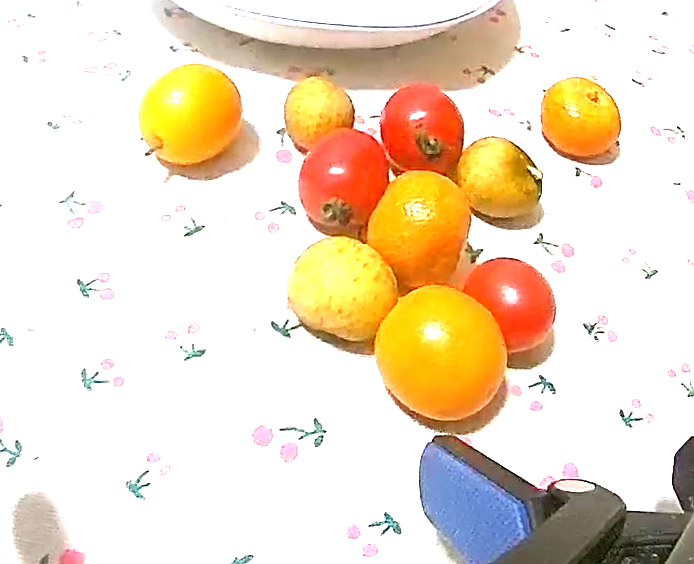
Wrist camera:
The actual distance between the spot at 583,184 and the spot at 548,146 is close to 2 cm.
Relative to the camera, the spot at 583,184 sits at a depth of 27 cm.
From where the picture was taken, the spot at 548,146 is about 28 cm away.
